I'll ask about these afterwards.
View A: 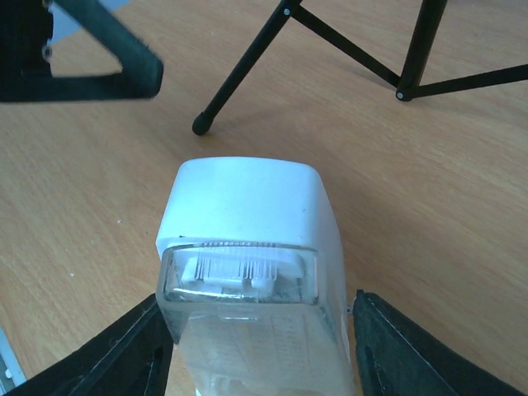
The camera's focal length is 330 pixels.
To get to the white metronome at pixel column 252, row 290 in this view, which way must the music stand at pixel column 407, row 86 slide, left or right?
left
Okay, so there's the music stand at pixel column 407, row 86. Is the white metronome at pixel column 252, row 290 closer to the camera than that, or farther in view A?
closer
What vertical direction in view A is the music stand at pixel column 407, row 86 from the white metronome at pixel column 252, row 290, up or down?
up
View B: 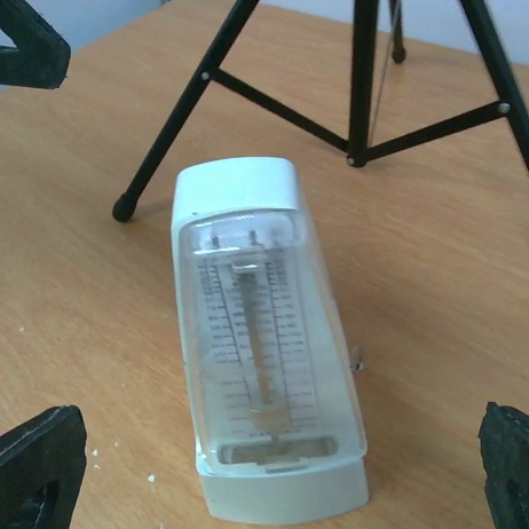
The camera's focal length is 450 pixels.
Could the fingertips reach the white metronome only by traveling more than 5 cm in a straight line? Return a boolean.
true
